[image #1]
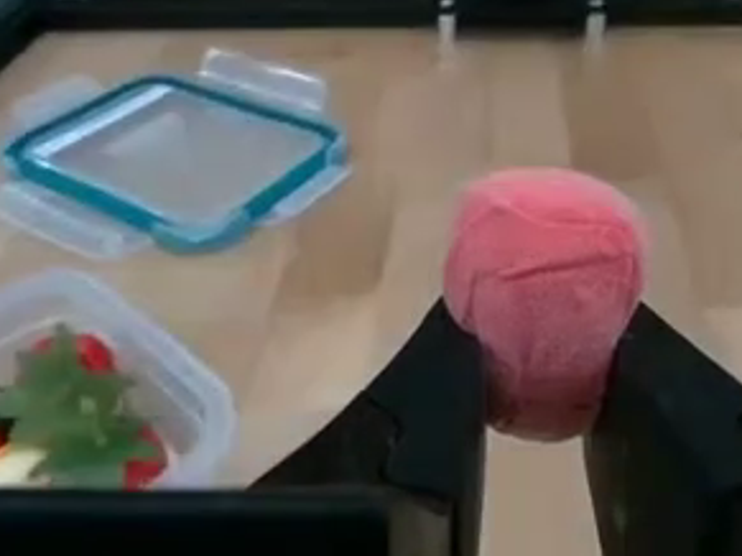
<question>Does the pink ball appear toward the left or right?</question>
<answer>Right.</answer>
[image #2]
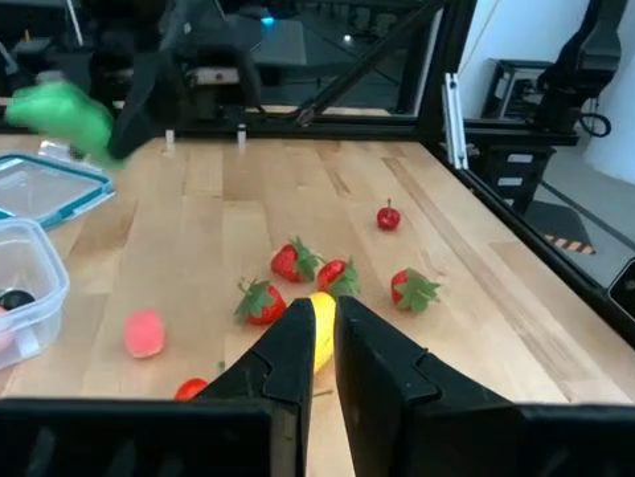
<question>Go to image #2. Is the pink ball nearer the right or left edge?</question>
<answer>Left.</answer>
